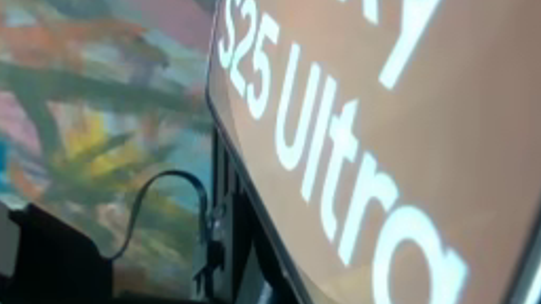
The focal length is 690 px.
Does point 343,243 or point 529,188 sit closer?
point 529,188

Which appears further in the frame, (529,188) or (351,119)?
(351,119)

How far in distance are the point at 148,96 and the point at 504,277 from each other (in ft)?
3.605

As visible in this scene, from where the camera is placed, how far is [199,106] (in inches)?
44.65

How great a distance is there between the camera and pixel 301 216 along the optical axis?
7.0 centimetres

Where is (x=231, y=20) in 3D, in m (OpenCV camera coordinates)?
(-0.006, -0.019, 0.098)

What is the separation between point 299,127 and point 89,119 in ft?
3.730

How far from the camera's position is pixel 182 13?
38.04 inches

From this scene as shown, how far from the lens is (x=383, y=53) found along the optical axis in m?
0.056

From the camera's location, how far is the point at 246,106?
0.089 meters

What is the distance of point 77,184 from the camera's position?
133.5cm

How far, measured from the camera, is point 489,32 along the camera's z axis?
4.4cm

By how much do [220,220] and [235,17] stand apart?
14.14 inches

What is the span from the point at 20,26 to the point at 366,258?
3.330 ft

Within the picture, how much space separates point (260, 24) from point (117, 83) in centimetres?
103.8

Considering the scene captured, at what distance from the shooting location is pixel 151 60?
1.042 metres

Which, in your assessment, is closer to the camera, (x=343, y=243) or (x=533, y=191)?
(x=533, y=191)

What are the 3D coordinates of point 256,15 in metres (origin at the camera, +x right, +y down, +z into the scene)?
(-0.002, -0.017, 0.086)

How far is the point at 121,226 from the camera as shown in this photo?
4.820ft

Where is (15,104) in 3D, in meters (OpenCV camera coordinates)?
(-0.429, -0.080, 1.125)
